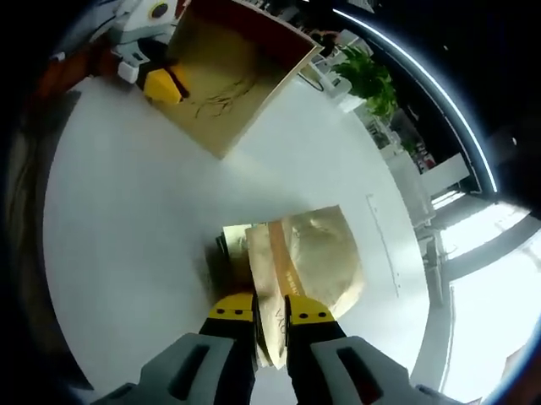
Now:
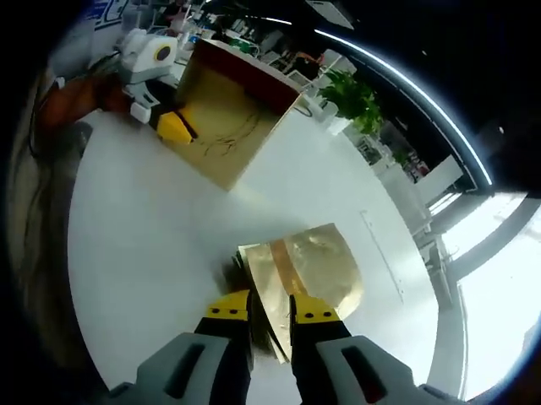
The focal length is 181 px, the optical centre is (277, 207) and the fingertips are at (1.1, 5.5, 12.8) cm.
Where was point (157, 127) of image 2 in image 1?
[144, 86]
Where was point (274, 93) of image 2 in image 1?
[281, 43]
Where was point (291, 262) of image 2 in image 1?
[287, 248]
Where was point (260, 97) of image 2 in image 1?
[263, 49]
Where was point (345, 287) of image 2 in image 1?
[345, 279]
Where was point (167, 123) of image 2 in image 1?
[155, 81]
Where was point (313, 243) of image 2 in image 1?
[314, 227]
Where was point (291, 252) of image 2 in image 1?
[288, 237]
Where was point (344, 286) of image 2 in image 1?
[344, 278]
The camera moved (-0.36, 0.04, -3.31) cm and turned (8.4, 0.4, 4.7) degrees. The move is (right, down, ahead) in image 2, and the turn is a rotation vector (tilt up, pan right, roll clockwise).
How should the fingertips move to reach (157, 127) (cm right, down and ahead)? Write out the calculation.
In image 1: (144, 86)
Lens distortion: too large to triangulate
Depth ~ 16.2 cm
Right of the camera ~ -14.2 cm
Down from the camera ~ -9.5 cm
Offset = (right, down, depth) - fingertips = (-14.2, -9.5, 16.2) - (1.1, 5.5, 12.8) = (-15.3, -15.0, 3.4) cm
Between the fingers? no
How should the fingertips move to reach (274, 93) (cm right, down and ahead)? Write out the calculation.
In image 1: (281, 43)
Lens distortion: too large to triangulate
Depth ~ 13.6 cm
Right of the camera ~ -0.3 cm
Down from the camera ~ -10.1 cm
Offset = (right, down, depth) - fingertips = (-0.3, -10.1, 13.6) - (1.1, 5.5, 12.8) = (-1.4, -15.6, 0.8) cm
Between the fingers? no
